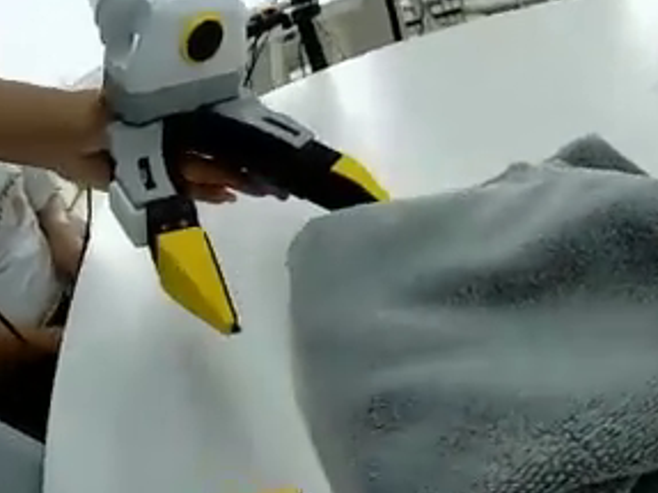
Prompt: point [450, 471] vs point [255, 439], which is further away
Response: point [255, 439]

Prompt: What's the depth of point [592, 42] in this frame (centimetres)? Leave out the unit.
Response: 48.4

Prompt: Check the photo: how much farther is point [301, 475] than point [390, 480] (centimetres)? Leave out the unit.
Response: 5.2

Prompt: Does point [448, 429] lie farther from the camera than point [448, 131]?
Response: No

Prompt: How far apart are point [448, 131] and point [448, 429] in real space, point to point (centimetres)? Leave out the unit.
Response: 30.3

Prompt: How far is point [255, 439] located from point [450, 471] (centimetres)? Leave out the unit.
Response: 11.4

